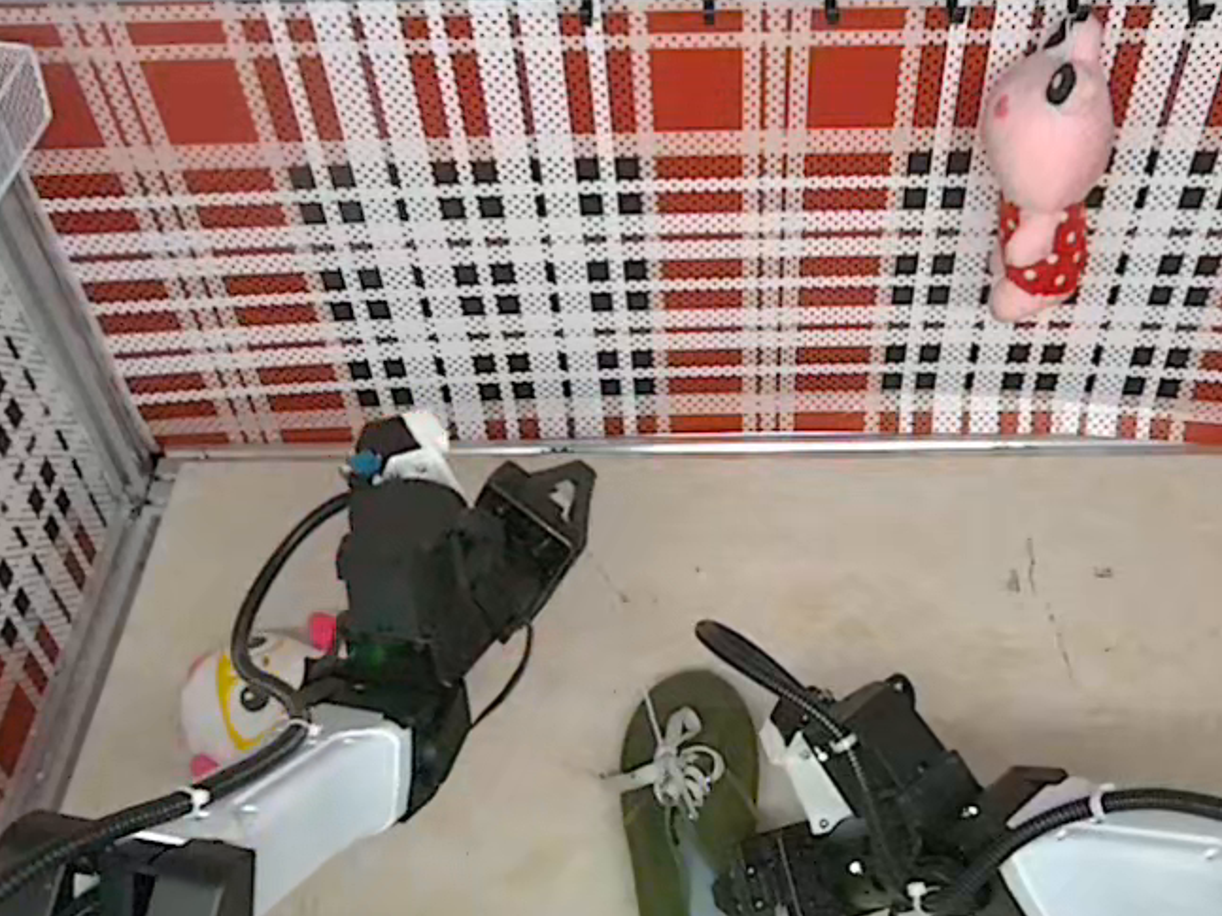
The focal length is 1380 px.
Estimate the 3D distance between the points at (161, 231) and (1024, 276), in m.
0.676
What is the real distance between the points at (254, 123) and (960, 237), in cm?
55.2
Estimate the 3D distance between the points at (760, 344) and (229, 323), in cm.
45.4
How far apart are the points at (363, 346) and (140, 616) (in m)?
0.294
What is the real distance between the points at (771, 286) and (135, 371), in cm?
55.6
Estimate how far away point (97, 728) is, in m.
1.065
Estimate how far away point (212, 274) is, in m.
1.137
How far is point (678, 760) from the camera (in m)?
0.945
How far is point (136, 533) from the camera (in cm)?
123.0
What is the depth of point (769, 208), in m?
1.102
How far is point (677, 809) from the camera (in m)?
0.931
